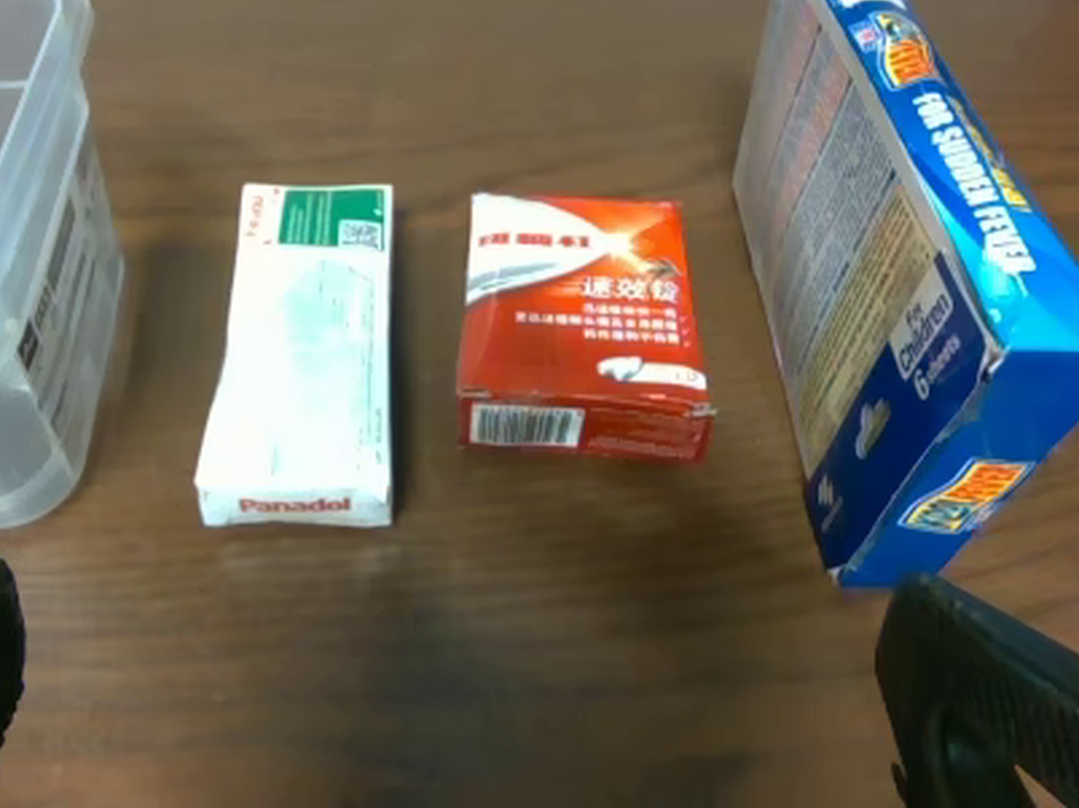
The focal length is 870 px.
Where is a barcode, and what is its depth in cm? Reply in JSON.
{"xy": [505, 422], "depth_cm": 24.2}
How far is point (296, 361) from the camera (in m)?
0.242
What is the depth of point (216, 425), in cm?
22.9
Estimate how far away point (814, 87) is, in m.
0.248
